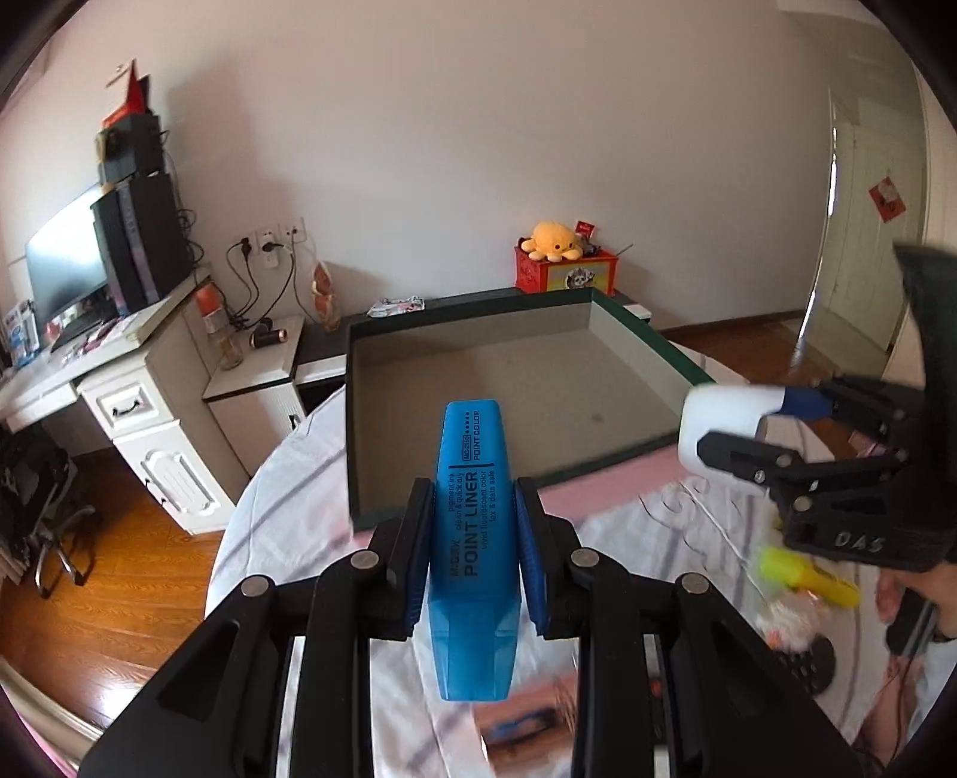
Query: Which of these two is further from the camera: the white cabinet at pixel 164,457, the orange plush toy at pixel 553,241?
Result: The orange plush toy
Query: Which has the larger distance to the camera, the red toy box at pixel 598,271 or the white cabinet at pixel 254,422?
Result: The red toy box
